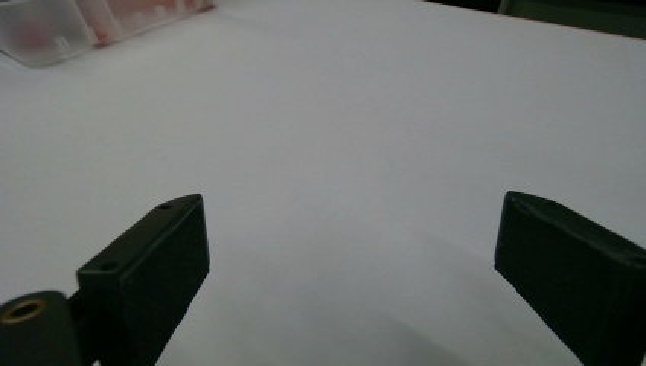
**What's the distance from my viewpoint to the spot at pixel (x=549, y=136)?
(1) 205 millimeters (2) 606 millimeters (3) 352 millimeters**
(1)

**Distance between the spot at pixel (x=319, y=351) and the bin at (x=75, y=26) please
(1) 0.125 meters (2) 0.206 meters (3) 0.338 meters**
(3)

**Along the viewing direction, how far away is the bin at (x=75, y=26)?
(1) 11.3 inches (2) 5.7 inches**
(1)

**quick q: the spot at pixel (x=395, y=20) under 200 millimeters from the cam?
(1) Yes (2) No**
(2)

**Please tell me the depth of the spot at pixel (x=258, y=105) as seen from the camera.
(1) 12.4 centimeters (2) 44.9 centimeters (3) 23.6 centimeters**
(3)

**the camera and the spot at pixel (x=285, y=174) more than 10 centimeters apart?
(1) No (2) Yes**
(2)

